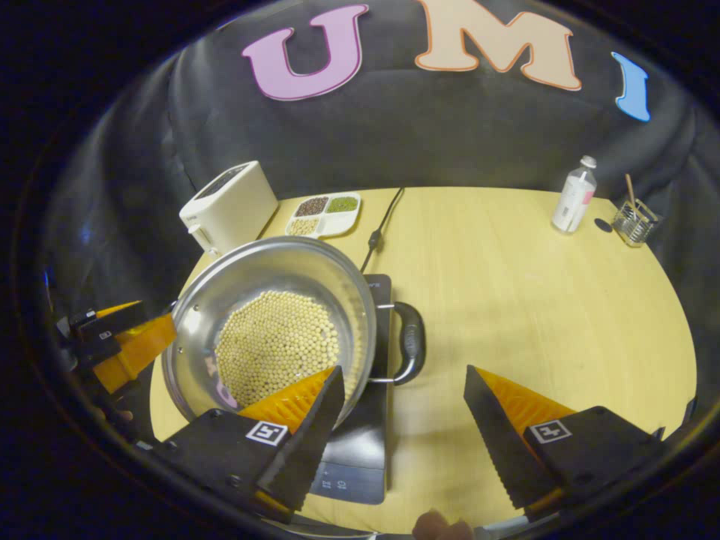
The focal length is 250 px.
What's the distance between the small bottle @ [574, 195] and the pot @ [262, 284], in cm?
~54.7 cm.
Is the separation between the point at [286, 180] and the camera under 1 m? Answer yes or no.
Yes.
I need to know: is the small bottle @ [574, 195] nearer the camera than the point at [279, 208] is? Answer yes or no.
Yes.
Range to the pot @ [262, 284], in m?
~0.303 m.
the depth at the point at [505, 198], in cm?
~45.4 cm.
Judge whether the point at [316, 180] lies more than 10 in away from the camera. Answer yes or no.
Yes.
